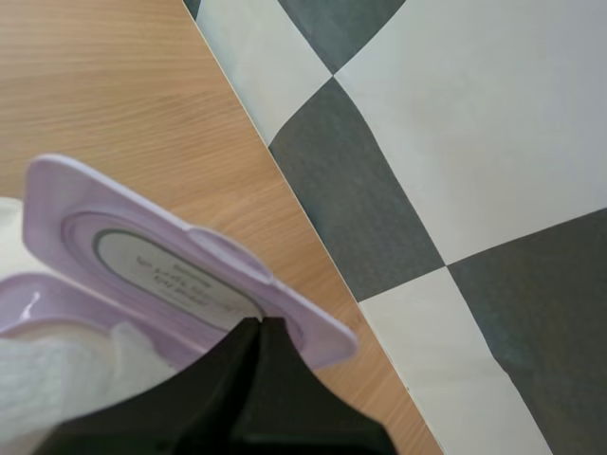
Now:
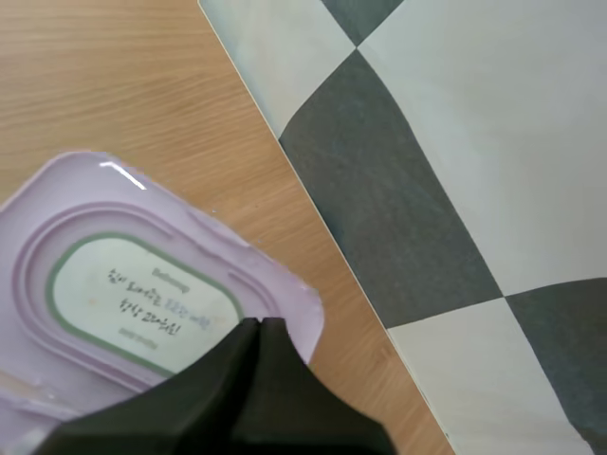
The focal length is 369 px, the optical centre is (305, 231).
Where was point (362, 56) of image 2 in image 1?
[338, 82]
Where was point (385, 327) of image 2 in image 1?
[357, 300]
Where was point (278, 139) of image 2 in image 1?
[268, 147]
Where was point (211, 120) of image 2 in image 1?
[214, 130]
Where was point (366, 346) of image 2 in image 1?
[341, 315]
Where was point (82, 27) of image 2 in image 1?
[109, 51]
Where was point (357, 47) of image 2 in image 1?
[333, 75]
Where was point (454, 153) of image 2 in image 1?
[407, 156]
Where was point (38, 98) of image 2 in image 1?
[77, 107]
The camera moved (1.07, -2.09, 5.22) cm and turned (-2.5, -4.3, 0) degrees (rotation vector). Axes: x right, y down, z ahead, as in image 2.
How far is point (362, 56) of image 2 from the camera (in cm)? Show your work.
Same point in image 1: (338, 82)
Lens distortion: small
With the camera's turn undone = (338, 82) rotated by (2.5, 4.3, 0) degrees = (367, 61)
Parallax in x = 367 - 362 = 5 px, too small to triangulate
Estimated depth ≈ 19.8 cm
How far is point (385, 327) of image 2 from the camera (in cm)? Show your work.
Same point in image 1: (357, 300)
Lens distortion: small
With the camera's turn undone = (357, 300) rotated by (2.5, 4.3, 0) degrees = (385, 284)
Parallax in y = 284 - 327 = -43 px
Pixels from centre = 284 - 231 = 53 px
Depth = (focal length * move down - pixels from centre * move ahead) / parallax = (369 * (-2.09) - 53 * 5.22) / (-43) = (-771.21 - 276.66) / (-43) = -1047.87 / (-43) = 24.4 cm
